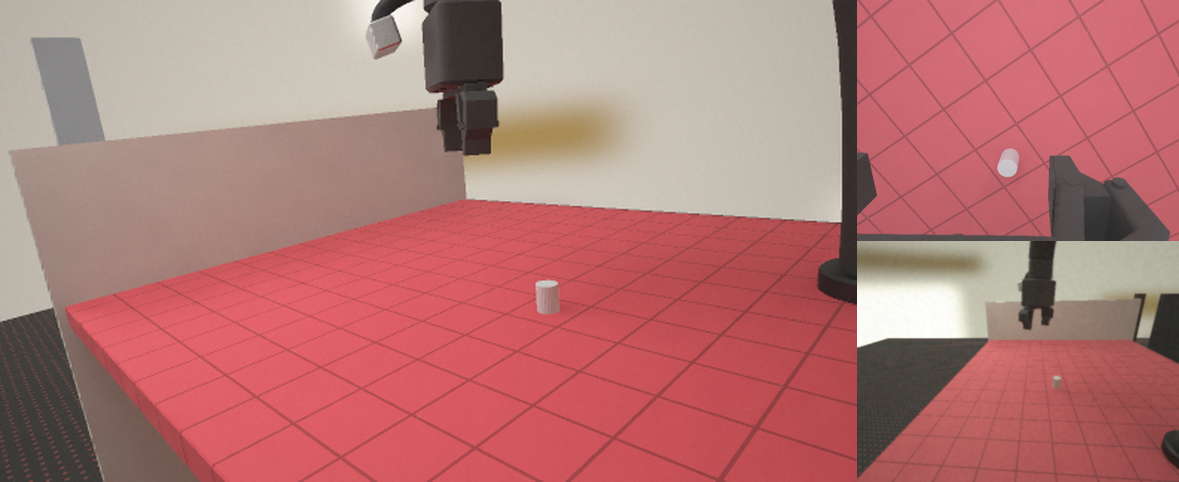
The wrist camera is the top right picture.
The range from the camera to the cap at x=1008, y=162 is 24.2 cm.
